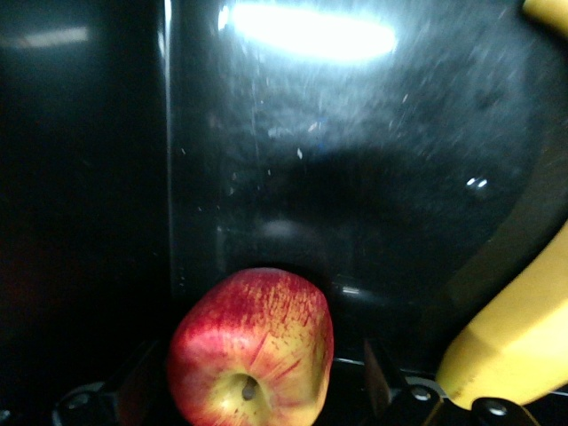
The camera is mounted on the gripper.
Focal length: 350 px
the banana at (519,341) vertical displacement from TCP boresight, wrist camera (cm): up: 0.9
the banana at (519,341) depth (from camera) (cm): 14.9
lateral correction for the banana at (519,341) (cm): right: 11.2
